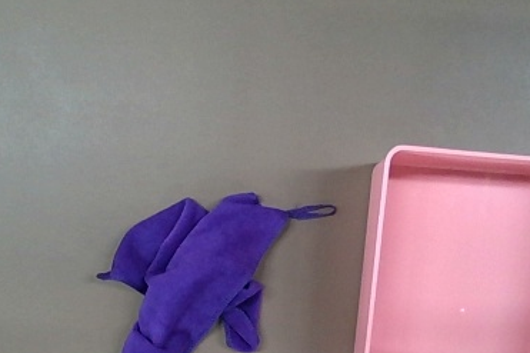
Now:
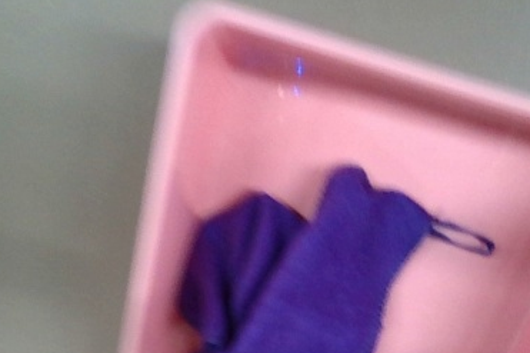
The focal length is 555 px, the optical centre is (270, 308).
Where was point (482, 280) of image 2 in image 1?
out of view
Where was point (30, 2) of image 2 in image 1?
[259, 161]
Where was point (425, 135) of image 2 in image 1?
[480, 191]
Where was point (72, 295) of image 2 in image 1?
[286, 325]
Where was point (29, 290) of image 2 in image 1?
[259, 328]
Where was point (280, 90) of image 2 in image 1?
[398, 183]
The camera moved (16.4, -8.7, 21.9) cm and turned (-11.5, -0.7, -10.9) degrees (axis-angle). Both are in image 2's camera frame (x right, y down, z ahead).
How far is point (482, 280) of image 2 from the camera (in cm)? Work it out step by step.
Same point in image 1: out of view, so can't triangulate
Estimated depth ≈ 35.0 cm
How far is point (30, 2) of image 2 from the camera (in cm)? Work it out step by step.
Same point in image 1: (259, 161)
Lens distortion: small
Corrected for the turn = (259, 161) rotated by (11.5, 0.7, 10.9) degrees = (307, 35)
Disparity in x = 307 - 30 = 277 px
Pixels from centre = 307 - 270 = 37 px
Depth = (focal length · move right - pixels from centre · move ahead) / disparity = (555 · 16.4 - 37 · 21.9) / 277 = (9102 - 810.3) / 277 = 8291.7 / 277 = 29.9 cm
